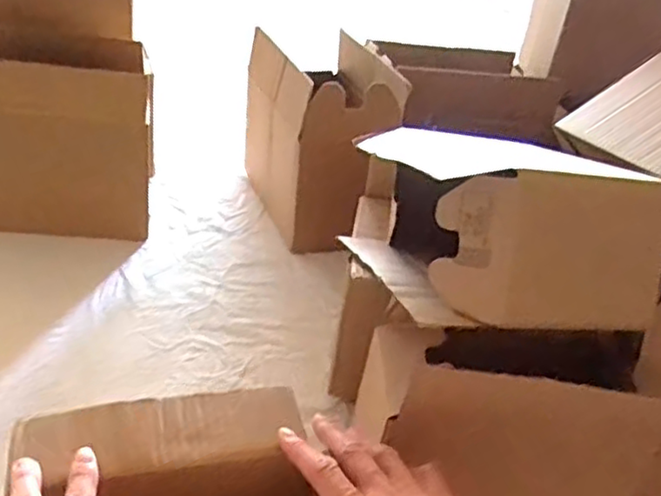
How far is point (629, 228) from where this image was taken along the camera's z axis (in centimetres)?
47.5

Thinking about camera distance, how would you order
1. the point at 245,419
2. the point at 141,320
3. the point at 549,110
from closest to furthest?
the point at 245,419 < the point at 141,320 < the point at 549,110

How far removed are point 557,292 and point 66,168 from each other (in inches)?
23.78

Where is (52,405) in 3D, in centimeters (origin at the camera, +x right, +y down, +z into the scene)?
(-25.5, 14.4, 62.2)

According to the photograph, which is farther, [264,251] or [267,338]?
[264,251]

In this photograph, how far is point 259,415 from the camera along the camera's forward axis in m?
0.466

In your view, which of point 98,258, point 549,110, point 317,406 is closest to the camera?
point 317,406

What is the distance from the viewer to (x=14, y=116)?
2.583 feet

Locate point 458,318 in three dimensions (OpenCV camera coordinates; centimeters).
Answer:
(8.6, 4.8, 45.5)

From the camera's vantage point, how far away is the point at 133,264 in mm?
823

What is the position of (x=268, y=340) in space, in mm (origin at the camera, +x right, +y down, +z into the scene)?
(-68, 101, 737)

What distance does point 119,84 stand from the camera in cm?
77.2

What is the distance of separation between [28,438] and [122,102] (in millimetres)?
455

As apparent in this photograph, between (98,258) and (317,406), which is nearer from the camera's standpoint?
(317,406)

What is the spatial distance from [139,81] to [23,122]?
146mm

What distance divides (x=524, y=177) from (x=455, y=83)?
53.7cm

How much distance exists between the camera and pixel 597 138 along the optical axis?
2.163ft

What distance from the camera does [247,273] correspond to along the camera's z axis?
2.725 ft

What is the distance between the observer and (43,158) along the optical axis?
0.808 metres

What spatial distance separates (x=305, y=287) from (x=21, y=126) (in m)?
0.383

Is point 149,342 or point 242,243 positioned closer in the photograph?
point 149,342

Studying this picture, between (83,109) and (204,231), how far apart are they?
215 mm

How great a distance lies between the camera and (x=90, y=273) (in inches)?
31.45
